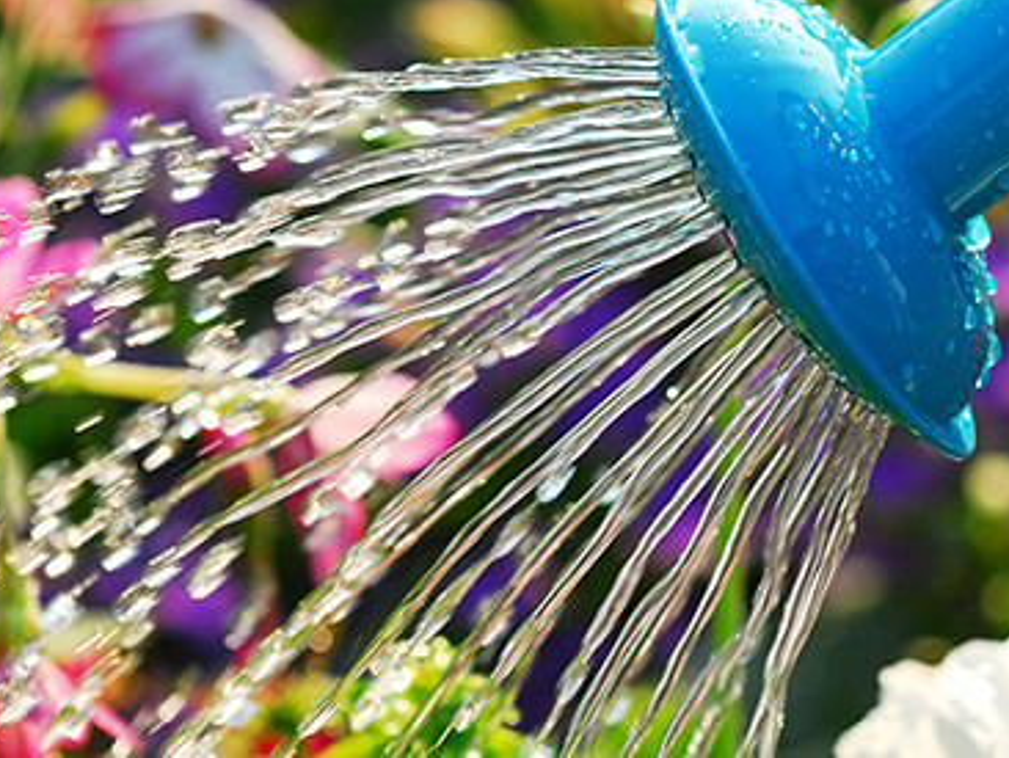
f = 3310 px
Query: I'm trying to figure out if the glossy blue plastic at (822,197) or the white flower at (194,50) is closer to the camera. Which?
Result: The glossy blue plastic.
